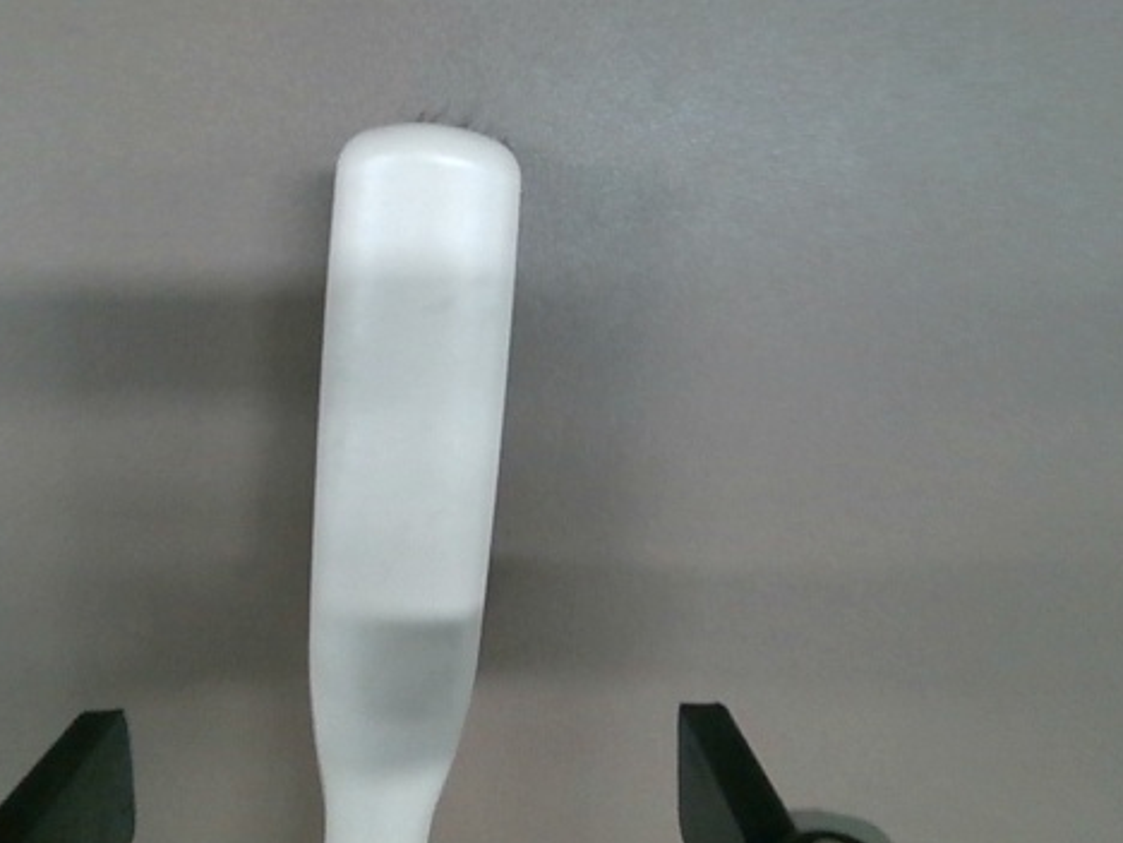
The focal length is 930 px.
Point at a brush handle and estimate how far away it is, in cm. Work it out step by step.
Position in the image: (425, 195)
Endpoints: (315, 537), (487, 549)
Apparent size = √((487 - 315)² + (549 - 537)²) = 172 px
Actual size ≈ 3.7 cm
Distance from the camera = focal length · actual size / apparent size = 930 · 3.7 / 172 = 20.0 cm
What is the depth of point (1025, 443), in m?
0.241
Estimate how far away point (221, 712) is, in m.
0.253
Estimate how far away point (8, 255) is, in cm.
23.6
